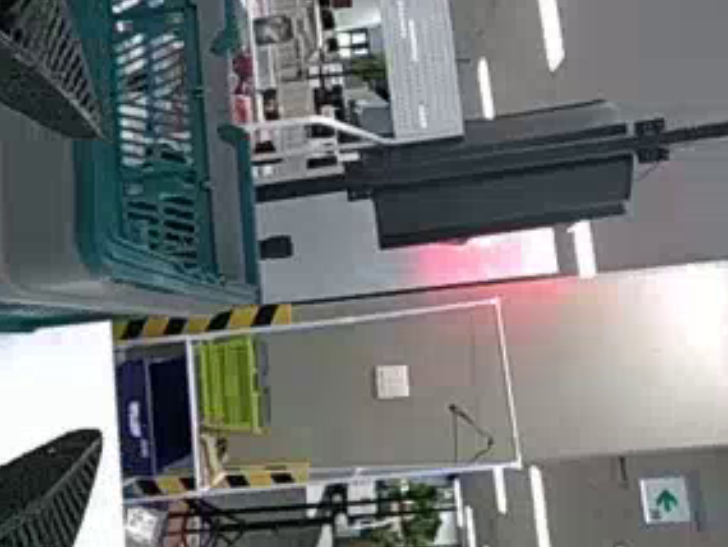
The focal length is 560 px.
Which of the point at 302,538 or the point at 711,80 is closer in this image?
the point at 711,80

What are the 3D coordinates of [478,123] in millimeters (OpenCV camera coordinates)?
(323, -426, 1614)

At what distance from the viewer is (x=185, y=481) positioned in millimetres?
2174

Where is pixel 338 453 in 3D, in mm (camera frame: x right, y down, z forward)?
(-105, 709, 2170)

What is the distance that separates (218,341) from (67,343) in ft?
4.601

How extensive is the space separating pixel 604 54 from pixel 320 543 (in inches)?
156.30

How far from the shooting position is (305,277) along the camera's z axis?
7.478 ft

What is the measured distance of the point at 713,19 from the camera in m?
2.528

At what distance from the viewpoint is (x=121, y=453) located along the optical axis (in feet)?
5.442

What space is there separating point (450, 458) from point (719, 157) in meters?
1.774

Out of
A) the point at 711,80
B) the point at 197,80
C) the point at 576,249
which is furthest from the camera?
the point at 576,249

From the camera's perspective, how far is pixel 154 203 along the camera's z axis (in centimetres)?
53.3

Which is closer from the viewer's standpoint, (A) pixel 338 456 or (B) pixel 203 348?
(B) pixel 203 348

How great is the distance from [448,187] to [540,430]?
1.113 m

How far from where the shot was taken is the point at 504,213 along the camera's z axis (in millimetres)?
1593

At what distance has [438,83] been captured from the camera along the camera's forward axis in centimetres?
159.6

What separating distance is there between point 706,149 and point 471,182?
1.678 meters

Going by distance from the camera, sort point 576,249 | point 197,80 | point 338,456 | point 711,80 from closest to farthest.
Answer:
point 197,80 < point 338,456 < point 711,80 < point 576,249

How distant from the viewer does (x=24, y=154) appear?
9.03 inches

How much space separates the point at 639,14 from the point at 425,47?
2.094 metres

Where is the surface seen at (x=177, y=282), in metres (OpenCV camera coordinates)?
(-0.108, 0.005, 0.312)

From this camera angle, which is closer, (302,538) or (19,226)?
(19,226)

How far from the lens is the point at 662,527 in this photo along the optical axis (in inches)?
118.73
